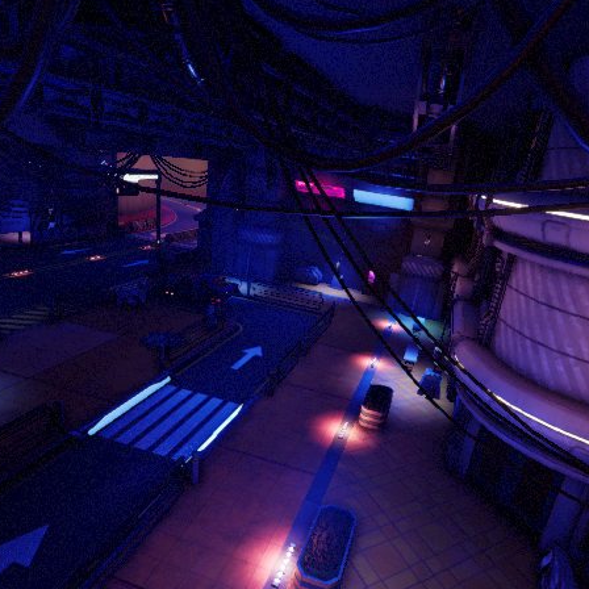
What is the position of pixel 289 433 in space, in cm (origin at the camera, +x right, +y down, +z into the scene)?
(-11, 502, 1501)

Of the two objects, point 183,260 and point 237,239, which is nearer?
point 237,239

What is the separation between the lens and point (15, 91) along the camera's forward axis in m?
4.55

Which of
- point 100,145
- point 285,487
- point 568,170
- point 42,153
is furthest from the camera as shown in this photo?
point 100,145

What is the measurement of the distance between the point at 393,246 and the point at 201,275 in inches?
580

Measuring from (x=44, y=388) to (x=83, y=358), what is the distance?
2610 mm

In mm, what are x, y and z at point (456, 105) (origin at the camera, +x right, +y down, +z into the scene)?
(1214, -1392, 3079)

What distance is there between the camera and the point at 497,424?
1071 centimetres

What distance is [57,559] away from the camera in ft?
33.0

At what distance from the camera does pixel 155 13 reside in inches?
307

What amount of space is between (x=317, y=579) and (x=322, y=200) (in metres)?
28.4

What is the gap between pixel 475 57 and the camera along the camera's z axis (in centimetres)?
1194

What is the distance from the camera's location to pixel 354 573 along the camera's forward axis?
9793 mm

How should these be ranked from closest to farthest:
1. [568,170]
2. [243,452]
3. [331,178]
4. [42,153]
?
[42,153] → [568,170] → [243,452] → [331,178]

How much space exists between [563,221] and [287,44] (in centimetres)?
1045

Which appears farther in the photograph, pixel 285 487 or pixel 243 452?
pixel 243 452

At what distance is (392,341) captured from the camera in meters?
24.4

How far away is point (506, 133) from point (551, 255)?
12652 mm

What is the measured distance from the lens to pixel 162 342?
21.0 m

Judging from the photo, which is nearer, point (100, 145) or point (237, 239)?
point (100, 145)

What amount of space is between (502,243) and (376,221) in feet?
72.5

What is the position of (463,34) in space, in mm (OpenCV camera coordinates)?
(3684, -5586, 9037)

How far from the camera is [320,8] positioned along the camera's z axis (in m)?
10.5
